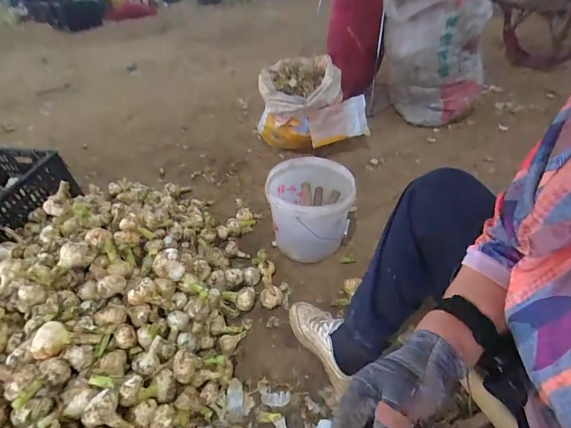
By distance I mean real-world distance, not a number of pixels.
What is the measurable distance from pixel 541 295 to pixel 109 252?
0.781 metres

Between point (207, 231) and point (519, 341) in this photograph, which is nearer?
point (519, 341)

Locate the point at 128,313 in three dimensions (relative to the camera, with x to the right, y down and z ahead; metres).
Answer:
(-0.334, 0.212, 0.651)

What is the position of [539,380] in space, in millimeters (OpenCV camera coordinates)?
(218, 142, 263)

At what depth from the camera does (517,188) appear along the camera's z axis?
0.322 m

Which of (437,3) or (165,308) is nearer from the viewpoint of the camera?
(165,308)

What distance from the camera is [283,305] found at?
0.807 m

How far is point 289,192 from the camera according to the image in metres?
0.981

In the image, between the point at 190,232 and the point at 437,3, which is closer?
the point at 190,232

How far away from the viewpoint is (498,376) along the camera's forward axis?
1.023ft

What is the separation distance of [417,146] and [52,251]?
4.259ft

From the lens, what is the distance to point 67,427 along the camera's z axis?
500 millimetres

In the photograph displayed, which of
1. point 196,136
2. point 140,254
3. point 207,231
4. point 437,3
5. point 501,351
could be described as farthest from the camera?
point 196,136

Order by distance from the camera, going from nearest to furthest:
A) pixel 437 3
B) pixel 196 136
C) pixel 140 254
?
pixel 140 254, pixel 437 3, pixel 196 136

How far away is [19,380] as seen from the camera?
0.509 meters

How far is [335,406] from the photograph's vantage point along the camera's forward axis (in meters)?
0.620

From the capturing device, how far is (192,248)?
0.929m

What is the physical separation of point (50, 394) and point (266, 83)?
1009 millimetres

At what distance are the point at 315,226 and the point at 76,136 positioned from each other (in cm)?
136.3

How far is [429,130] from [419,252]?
97.6cm

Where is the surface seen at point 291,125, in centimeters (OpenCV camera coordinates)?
(2.2, -33.3, 115.6)

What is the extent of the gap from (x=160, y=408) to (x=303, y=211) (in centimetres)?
49.2

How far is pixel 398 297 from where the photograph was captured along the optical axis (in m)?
0.579
